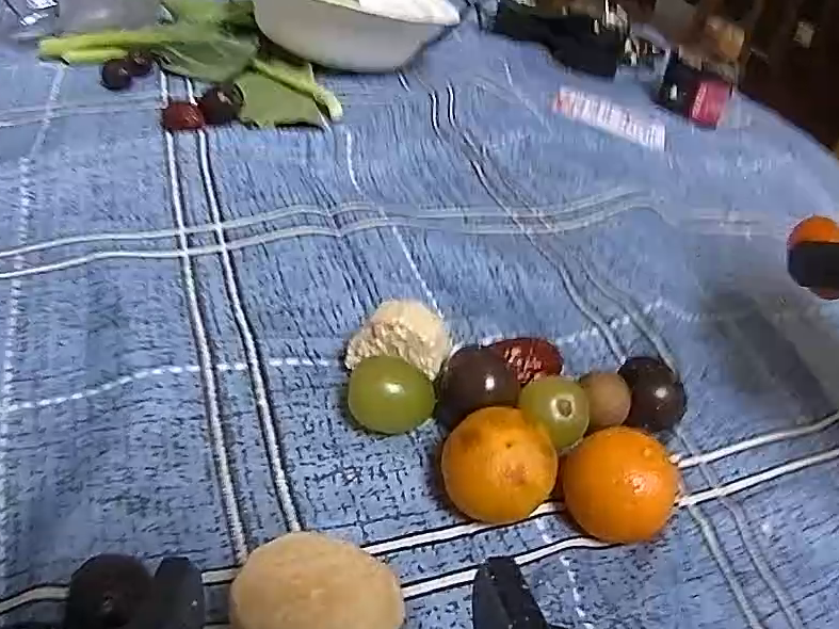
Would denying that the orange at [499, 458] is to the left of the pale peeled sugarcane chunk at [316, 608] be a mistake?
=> No
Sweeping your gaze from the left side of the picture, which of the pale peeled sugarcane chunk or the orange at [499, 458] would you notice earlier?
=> The pale peeled sugarcane chunk
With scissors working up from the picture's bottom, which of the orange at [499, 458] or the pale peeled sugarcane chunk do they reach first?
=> The pale peeled sugarcane chunk
